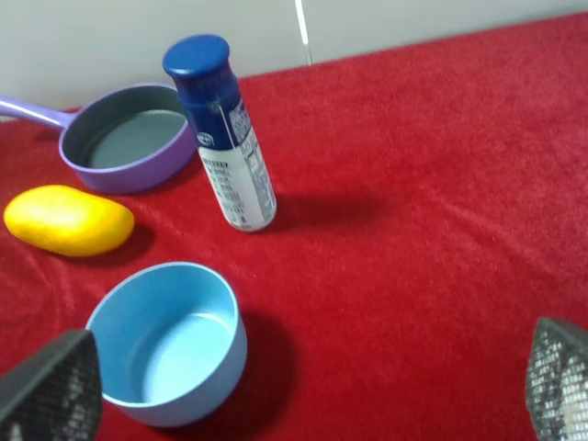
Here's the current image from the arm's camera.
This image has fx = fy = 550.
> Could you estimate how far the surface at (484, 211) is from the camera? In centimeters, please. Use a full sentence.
By my estimate, the surface at (484, 211) is 47.6 cm from the camera.
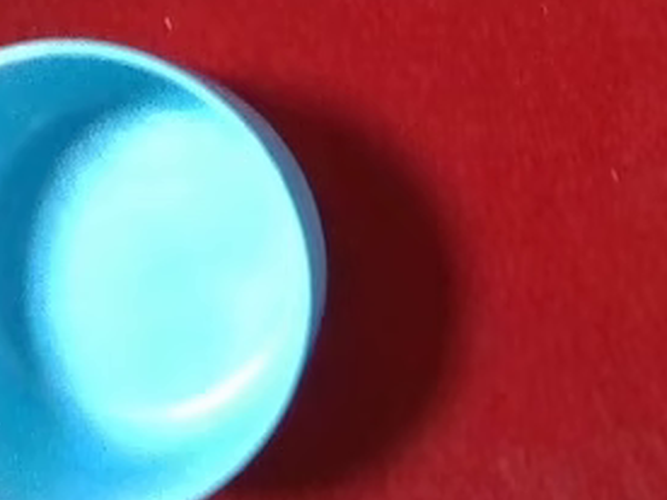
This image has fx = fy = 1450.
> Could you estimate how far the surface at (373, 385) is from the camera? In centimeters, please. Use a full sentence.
By my estimate, the surface at (373, 385) is 39.9 cm from the camera.
